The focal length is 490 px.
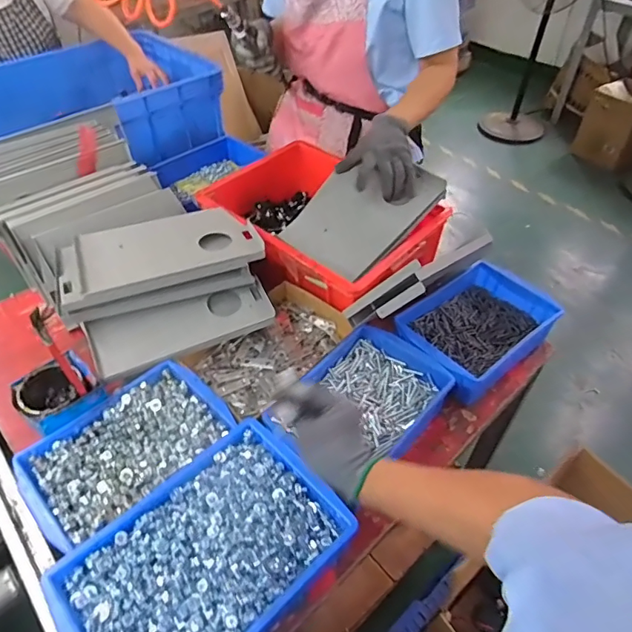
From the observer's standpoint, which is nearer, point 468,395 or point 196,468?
point 196,468

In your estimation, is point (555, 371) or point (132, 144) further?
point (555, 371)

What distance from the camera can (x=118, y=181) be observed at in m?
0.91

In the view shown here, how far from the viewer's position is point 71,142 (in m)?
0.91

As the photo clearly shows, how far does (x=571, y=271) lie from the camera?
2.21 metres

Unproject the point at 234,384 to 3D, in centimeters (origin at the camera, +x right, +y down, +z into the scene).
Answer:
(-12.8, 10.8, 76.6)

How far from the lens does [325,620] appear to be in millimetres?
1044

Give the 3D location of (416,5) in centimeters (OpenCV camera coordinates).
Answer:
(18.8, -58.0, 90.7)

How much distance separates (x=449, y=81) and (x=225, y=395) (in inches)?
29.34

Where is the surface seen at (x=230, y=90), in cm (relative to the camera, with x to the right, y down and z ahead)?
(-34.1, -89.9, 193.3)

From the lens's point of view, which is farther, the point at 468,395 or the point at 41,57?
the point at 41,57

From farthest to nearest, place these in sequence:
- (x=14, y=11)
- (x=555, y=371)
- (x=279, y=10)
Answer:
(x=555, y=371), (x=14, y=11), (x=279, y=10)

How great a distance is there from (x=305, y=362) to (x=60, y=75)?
3.861 ft

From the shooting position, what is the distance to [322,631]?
1.03m

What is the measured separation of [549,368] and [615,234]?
36.38 inches

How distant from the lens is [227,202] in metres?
1.01

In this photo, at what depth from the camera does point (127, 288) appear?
73.7 cm

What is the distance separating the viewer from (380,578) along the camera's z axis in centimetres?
111.1

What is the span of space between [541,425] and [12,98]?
195.8cm

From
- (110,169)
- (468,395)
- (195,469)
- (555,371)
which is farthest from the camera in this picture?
(555,371)

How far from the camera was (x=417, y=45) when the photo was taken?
3.138 feet

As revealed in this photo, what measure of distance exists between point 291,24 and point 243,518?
0.94m

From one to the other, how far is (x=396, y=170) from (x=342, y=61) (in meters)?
0.32
